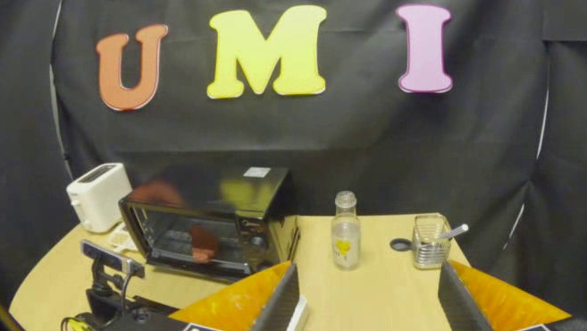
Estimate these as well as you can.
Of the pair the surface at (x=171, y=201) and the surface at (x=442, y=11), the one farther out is the surface at (x=442, y=11).
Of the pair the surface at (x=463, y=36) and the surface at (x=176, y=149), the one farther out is the surface at (x=176, y=149).
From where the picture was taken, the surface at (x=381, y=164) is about 32.2 in away.
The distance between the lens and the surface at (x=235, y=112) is 33.1 in.
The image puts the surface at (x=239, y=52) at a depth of 30.7 in.
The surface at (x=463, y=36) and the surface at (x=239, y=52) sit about 26.0 in from each other.
